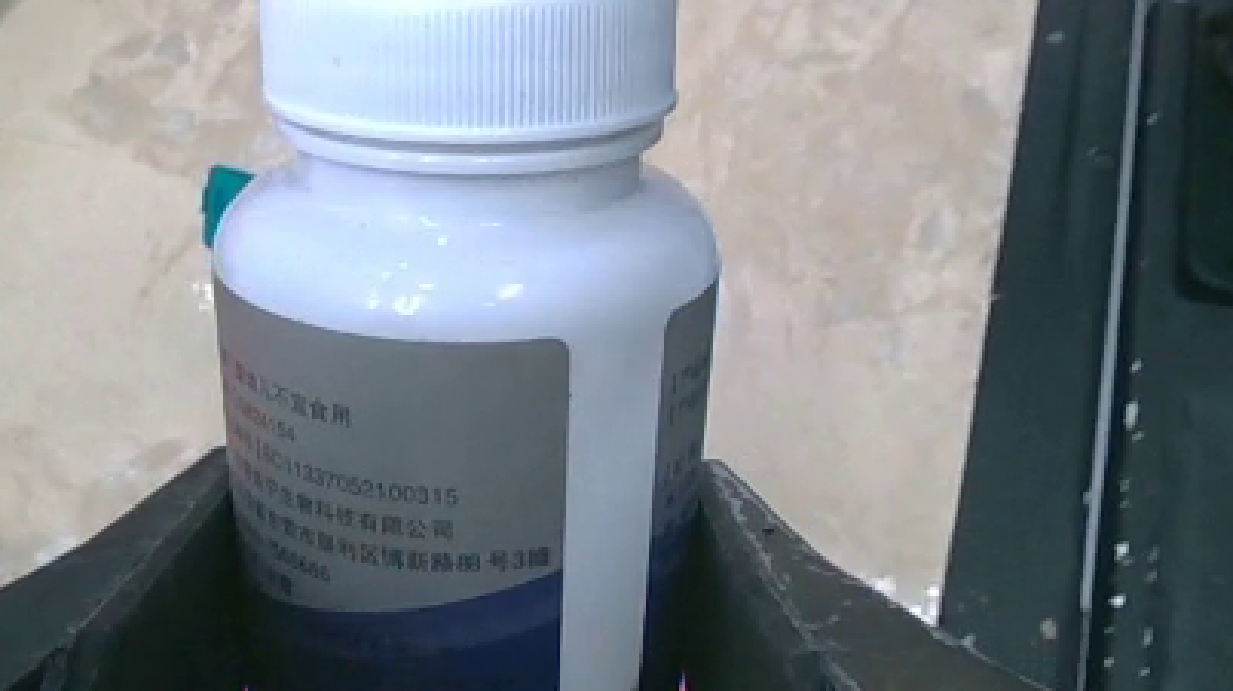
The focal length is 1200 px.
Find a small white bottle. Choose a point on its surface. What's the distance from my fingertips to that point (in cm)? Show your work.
Where the fingertips would meet: pixel (470, 491), depth: about 14.8 cm
Small white bottle: pixel (457, 411), depth: about 10.1 cm
Ahead = object depth - fingertip depth = 10.1 - 14.8 = -4.7 cm
Right of the fingertips: about 0.1 cm
Down from the fingertips: about -1.5 cm
Total distance = sqrt(ahead^2 + right^2 + down^2) = sqrt((-4.7)^2 + 0.1^2 + (-1.5)^2) = 4.9 cm
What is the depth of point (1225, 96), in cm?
38.3
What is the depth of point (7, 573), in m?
0.302
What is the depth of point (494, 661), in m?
0.110
